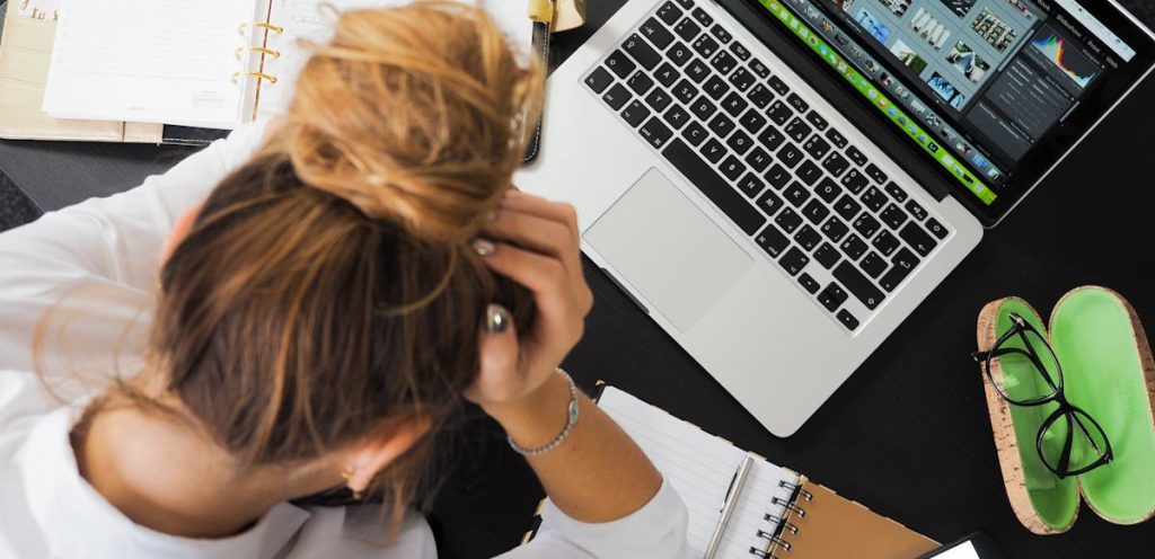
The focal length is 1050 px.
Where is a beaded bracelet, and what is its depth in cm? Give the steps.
Location: (565, 431)
Edges: (530, 455), (576, 384)
Apparent size = sqrt((576 - 530)**2 + (455 - 384)**2) = 85 px
Actual size ~ 5.4 cm
Depth = focal length * actual size / apparent size = 1050 * 5.4 / 85 = 66.7 cm
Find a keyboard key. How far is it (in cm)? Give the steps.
Location: (714, 187)
Edges: (669, 144), (760, 228)
Apparent size = sqrt((760 - 669)**2 + (228 - 144)**2) = 124 px
Actual size ~ 9.4 cm
Depth = focal length * actual size / apparent size = 1050 * 9.4 / 124 = 79.6 cm
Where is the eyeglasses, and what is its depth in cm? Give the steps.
Location: (1041, 389)
Edges: (1003, 334), (1091, 469)
Apparent size = sqrt((1091 - 1003)**2 + (469 - 334)**2) = 161 px
Actual size ~ 11.8 cm
Depth = focal length * actual size / apparent size = 1050 * 11.8 / 161 = 77.0 cm
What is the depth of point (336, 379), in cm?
47.1
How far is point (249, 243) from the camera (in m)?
0.461
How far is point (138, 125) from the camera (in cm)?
77.6
